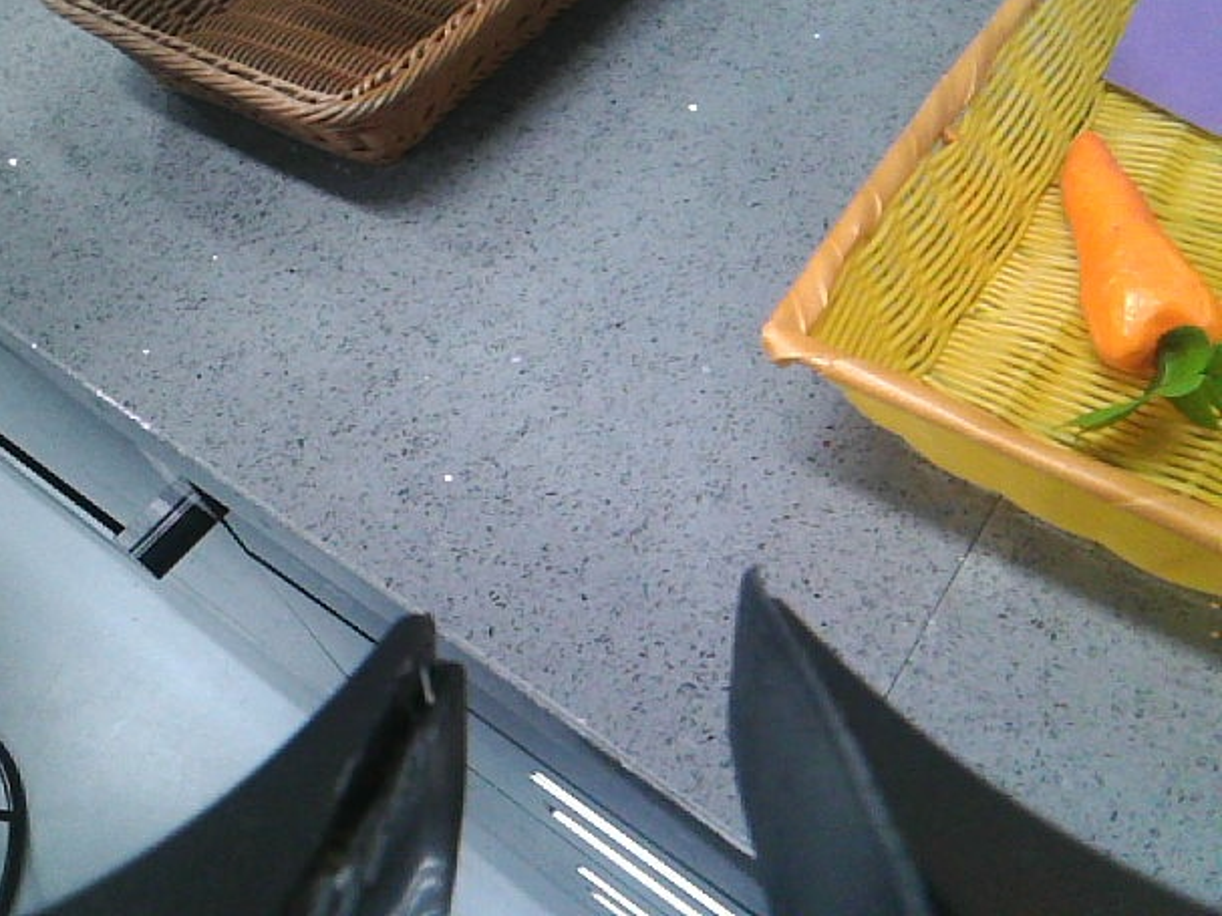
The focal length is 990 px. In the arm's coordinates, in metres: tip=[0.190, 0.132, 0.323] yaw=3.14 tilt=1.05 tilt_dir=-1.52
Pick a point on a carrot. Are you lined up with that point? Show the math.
Carrot: pixel (1132, 260)
Going straight down, the gripper lands: below the picture
Offset right in the picture ≈ 0.179 m
Offset up in the picture ≈ 0.212 m
Picture right, in the arm's axes = (cos(yaw), sin(yaw)) = (cos(3.14), sin(3.14)) = (-1.000, 0.002)
Picture up, in the arm's axes = (-sin(yaw), cos(yaw)) = (-0.002, -1.000)
Move = offset right × picture right + offset up × picture up = 0.179 × (-1.000, 0.002) + 0.212 × (-0.002, -1.000) = (-0.179, -0.212) m
New position = tip + move = (0.190, 0.132) + (-0.179, -0.212) = (0.011, -0.080) m
Length of the move = √((-0.179)² + (-0.212)²) = 0.277 m
Lined up (within 0.02 m)? 0.277 ≥ 0.02, so no
